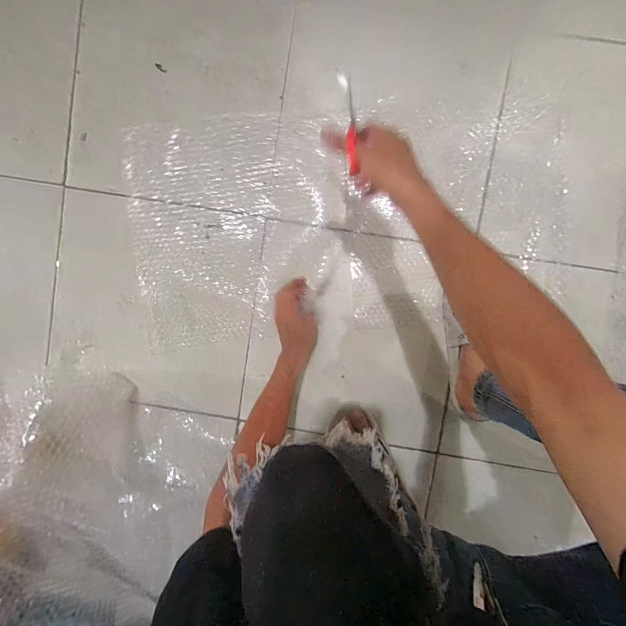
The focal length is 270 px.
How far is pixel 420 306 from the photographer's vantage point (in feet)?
1.651

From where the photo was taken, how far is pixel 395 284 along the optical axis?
0.501 m

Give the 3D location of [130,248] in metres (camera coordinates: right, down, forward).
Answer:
(-0.351, -0.124, 0.511)

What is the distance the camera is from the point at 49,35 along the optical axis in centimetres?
47.8

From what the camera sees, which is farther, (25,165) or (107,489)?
(25,165)

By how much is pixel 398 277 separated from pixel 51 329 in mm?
685

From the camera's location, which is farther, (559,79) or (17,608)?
(559,79)

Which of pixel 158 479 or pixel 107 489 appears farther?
pixel 158 479

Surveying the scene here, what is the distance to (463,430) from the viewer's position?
520mm

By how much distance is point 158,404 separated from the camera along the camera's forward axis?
52.8 centimetres

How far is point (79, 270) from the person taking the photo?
0.522 m

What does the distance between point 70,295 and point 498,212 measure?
83.7cm

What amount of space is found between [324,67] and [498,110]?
32.7 centimetres

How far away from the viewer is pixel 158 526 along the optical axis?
0.545 meters

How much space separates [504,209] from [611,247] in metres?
0.205

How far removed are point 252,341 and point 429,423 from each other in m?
0.384

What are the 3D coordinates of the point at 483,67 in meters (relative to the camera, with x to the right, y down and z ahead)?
(0.300, -0.432, 0.468)

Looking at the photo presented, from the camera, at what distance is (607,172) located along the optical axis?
474 mm

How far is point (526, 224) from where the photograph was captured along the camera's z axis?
49.1cm

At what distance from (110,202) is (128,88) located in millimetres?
211

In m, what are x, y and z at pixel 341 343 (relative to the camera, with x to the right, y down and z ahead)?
(0.056, 0.059, 0.518)
